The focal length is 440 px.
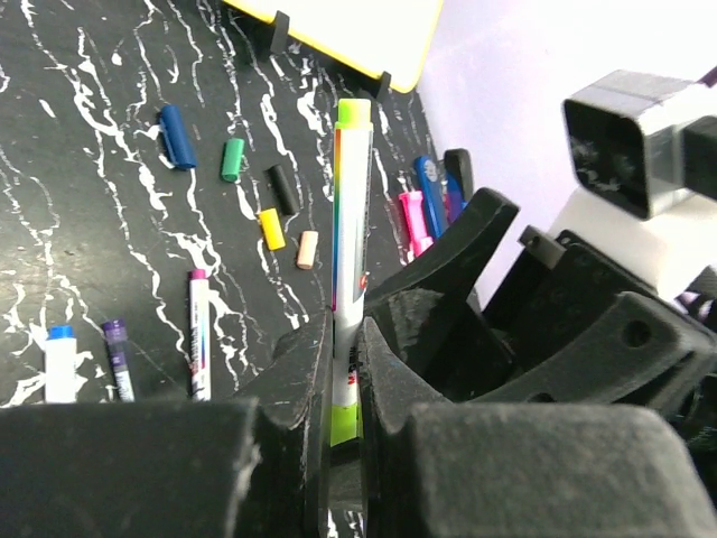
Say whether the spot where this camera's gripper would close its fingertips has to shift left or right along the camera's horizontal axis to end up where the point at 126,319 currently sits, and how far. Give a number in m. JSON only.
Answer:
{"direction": "left", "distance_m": 0.127}

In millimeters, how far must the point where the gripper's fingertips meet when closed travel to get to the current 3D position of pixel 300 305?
210

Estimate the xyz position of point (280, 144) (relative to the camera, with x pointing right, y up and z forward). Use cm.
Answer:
(-5.9, 10.8, 37.1)

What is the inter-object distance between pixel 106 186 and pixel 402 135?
36.5cm

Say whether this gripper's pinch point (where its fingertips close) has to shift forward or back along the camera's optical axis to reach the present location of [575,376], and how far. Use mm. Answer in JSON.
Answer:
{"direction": "back", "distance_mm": 25}

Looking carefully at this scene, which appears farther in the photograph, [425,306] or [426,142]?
[426,142]

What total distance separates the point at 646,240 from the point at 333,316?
0.355 feet

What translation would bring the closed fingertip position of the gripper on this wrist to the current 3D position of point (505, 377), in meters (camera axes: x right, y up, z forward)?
(0.062, -0.022, 0.021)

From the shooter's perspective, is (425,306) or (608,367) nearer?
(608,367)

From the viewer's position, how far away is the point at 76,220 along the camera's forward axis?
23.9 cm

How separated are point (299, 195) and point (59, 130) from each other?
180mm

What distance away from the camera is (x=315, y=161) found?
0.400 meters

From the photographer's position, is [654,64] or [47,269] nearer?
[47,269]

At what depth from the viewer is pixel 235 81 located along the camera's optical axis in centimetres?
34.5

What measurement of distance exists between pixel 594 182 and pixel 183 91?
0.882 ft

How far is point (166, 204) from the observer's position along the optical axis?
282 mm

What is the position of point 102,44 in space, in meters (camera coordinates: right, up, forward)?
(-0.153, 0.140, 0.268)

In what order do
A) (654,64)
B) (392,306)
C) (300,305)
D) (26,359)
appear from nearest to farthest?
1. (392,306)
2. (26,359)
3. (300,305)
4. (654,64)

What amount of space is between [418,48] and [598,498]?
524 mm

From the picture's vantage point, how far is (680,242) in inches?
5.59

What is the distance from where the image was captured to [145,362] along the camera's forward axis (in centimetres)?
25.4

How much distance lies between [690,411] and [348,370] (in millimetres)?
146

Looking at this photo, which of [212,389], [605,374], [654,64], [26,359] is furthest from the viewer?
[654,64]

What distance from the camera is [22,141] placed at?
0.226 m

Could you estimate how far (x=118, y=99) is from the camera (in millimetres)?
270

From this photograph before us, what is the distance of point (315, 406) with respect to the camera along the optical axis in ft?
0.248

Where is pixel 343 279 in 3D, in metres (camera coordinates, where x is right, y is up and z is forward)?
(-0.002, -0.002, 0.134)
